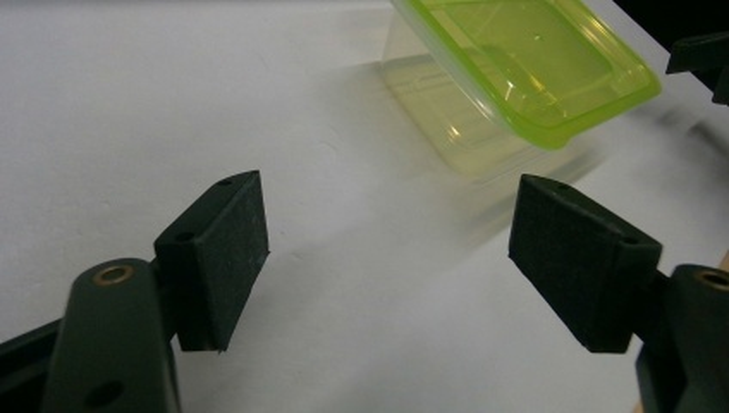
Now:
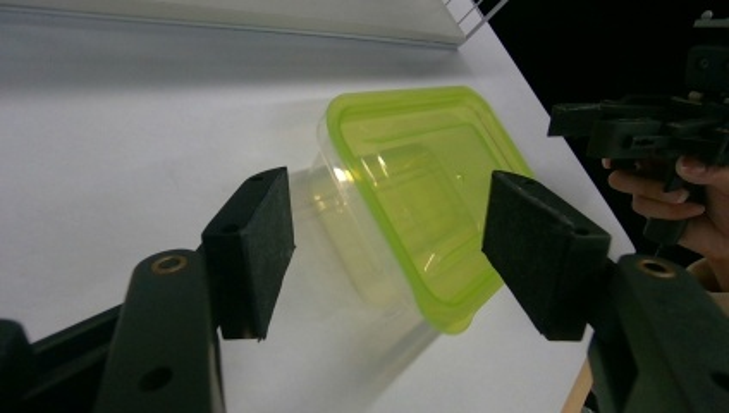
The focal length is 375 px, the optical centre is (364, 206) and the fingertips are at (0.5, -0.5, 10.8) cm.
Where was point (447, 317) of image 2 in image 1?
[545, 137]
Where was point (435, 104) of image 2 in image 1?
out of view
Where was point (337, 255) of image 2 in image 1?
[420, 129]
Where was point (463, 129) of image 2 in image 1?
[535, 3]
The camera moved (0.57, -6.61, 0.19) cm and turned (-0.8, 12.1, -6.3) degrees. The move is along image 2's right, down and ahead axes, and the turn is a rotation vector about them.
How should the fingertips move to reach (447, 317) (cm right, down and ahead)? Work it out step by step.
Match in image 1: (545, 137)
Lens distortion: small
Without the rotation = (545, 137) rotated by (0.8, -12.1, 6.3) degrees = (462, 152)
Disparity in y = 152 - 317 = -165 px
Pixels from centre = 152 - 206 = -54 px
Depth = (focal length * move down - pixels from centre * move ahead) / disparity = (375 * (-6.61) - (-54) * 0.19) / (-165) = (-2478.75 - (-10.26)) / (-165) = -2468.49 / (-165) = 15.0 cm
Right of the camera = (x - centre x) * depth / focal length = (447 - 364) * 15.0 / 375 = 3.3 cm
Down from the camera = (y - centre y) * depth / focal length = (317 - 206) * 15.0 / 375 = 4.4 cm
From the fingertips = (right, down, depth) - fingertips = (3.3, 4.4, 15.0) - (0.5, -0.5, 10.8) = (2.8, 4.9, 4.2) cm
Would closing now pinch that exact spot? no
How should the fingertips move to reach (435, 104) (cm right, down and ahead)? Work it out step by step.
Match in image 1: out of view, so can't triangulate
Estimated depth: about 22.7 cm
Right of the camera = (x - centre x) * depth / focal length = (435 - 364) * 22.7 / 375 = 4.3 cm
Down from the camera = (y - centre y) * depth / focal length = (104 - 206) * 22.7 / 375 = -6.2 cm
From the fingertips = (right, down, depth) - fingertips = (4.3, -6.2, 22.7) - (0.5, -0.5, 10.8) = (3.8, -5.7, 11.9) cm
Would closing now pinch that exact spot? no
